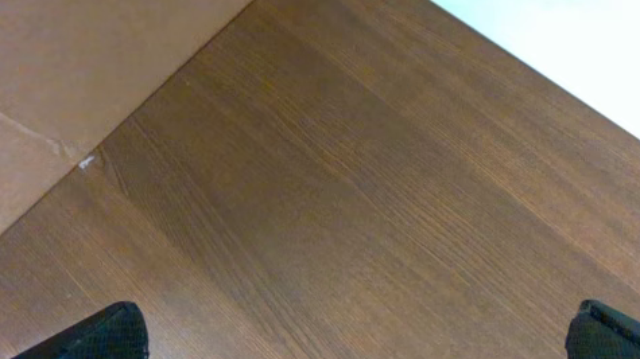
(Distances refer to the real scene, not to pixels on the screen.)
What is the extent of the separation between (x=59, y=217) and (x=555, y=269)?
543mm

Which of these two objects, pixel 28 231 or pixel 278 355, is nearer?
pixel 278 355

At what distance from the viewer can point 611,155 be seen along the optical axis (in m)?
0.45

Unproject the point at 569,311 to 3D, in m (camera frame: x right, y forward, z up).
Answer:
(0.250, 0.417, -0.133)

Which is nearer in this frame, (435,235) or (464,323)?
(464,323)

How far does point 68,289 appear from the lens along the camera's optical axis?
0.49 metres

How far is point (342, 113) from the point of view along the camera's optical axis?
51.1 cm

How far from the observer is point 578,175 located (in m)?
0.45

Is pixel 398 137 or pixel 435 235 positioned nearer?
pixel 435 235

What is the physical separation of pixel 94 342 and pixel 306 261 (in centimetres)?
39.1

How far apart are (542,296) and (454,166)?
162 mm

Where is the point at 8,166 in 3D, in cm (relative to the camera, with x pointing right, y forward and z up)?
(-31.4, 47.5, 1.4)

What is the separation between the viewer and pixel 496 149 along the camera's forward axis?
0.47 metres

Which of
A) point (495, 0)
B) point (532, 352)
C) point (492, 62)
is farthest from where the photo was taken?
point (492, 62)

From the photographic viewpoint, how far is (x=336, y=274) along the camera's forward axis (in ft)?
1.51

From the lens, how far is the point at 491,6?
471 millimetres

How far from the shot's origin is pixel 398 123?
49.8cm

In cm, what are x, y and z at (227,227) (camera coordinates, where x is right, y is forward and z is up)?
(-9.9, 49.0, -5.2)

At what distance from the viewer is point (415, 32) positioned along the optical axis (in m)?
0.53

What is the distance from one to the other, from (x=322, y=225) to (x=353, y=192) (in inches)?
1.92

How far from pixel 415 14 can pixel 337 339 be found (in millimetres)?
395

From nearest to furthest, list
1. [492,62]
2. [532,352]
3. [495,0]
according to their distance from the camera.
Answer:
[532,352]
[495,0]
[492,62]

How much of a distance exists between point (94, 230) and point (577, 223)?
525mm
